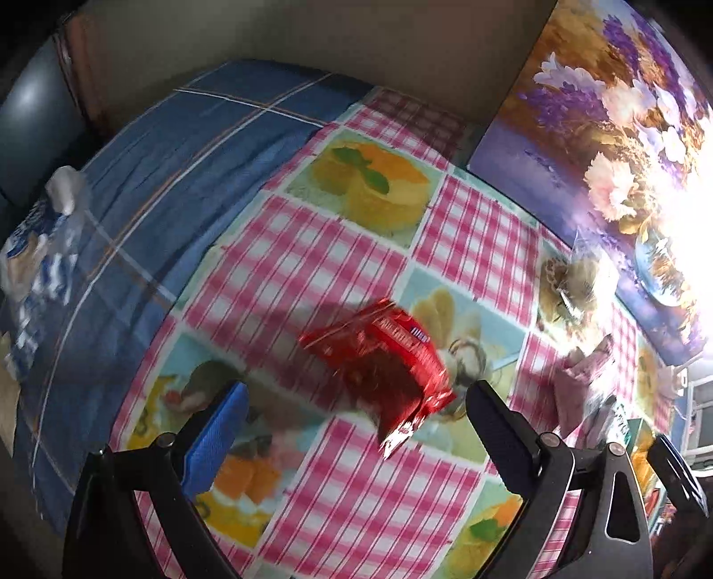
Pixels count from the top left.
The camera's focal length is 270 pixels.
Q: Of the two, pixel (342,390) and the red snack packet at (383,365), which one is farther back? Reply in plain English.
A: In terms of distance to the camera, between pixel (342,390) and the red snack packet at (383,365) the larger belongs to pixel (342,390).
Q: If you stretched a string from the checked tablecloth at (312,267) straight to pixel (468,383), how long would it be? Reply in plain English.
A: A string stretched from the checked tablecloth at (312,267) to pixel (468,383) would measure 14.0 cm.
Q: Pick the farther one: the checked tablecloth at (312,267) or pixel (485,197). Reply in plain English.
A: Given the checked tablecloth at (312,267) and pixel (485,197), the farther one from the lens is pixel (485,197).
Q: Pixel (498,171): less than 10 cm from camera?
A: Nope
